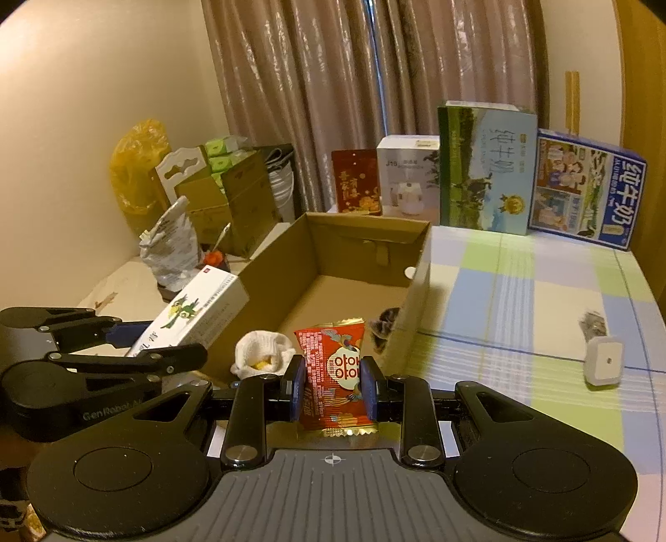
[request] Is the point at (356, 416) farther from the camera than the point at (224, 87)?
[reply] no
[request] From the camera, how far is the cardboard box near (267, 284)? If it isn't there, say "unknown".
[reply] about 0.449 metres
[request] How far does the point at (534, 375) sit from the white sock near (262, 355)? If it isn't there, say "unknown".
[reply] about 0.356 metres
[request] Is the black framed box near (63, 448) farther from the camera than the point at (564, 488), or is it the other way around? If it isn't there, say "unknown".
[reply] unknown
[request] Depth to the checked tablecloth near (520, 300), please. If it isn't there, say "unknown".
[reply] about 0.451 metres
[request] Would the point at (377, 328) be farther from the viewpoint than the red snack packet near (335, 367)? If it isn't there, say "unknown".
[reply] yes
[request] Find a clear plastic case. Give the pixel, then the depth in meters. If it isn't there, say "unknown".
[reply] unknown
